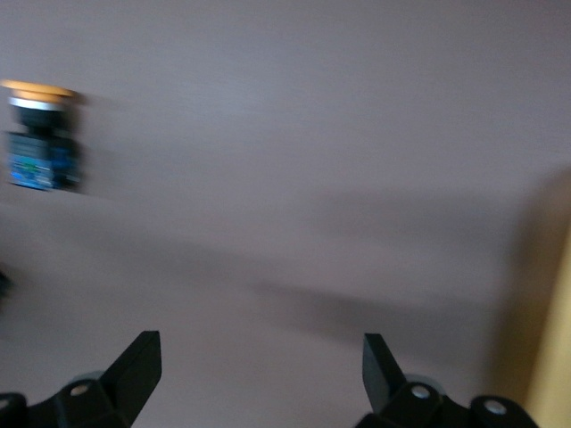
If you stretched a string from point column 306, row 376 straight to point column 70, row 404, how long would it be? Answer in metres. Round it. 0.21 m
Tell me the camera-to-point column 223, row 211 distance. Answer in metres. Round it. 0.27 m
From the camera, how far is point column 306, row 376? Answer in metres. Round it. 0.28 m
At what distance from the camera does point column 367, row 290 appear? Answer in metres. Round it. 0.26 m
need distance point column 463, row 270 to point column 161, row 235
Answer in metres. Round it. 0.23 m
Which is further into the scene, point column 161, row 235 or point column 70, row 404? point column 161, row 235
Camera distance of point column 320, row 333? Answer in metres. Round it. 0.27 m
